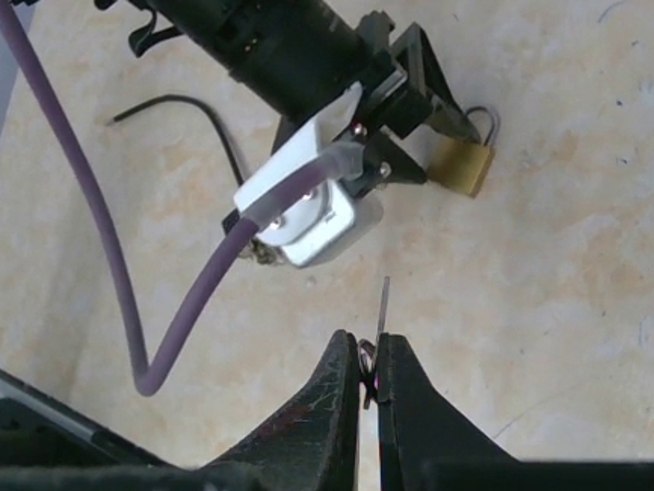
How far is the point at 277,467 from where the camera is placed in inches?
2.94

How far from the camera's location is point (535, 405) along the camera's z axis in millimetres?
353

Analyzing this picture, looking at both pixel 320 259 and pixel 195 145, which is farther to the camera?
pixel 195 145

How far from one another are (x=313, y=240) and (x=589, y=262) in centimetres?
17.3

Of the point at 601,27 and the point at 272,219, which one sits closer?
the point at 272,219

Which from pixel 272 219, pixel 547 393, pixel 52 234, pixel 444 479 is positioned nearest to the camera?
pixel 444 479

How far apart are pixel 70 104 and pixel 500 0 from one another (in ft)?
1.590

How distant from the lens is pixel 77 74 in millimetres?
715

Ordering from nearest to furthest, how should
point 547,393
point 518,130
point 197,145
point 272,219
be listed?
point 272,219 → point 547,393 → point 518,130 → point 197,145

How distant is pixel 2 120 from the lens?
846 mm

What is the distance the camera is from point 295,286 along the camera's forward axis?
47.6cm

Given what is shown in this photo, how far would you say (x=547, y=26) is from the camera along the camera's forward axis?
1.276 ft

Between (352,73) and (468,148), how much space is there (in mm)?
121

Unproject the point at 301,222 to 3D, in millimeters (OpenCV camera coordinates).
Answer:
(-9, -9, 261)

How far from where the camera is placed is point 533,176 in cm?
37.7

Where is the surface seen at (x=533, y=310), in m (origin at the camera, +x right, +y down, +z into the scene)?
(0.118, 0.037, 0.362)

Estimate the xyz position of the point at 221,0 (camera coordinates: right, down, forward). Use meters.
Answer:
(-0.045, -0.106, 0.289)

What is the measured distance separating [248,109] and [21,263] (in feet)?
1.099

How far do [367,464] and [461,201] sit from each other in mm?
322

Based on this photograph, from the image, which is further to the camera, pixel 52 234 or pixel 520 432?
pixel 52 234

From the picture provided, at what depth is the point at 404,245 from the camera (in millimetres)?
425

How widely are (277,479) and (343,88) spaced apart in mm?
265

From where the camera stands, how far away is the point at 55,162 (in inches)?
27.99
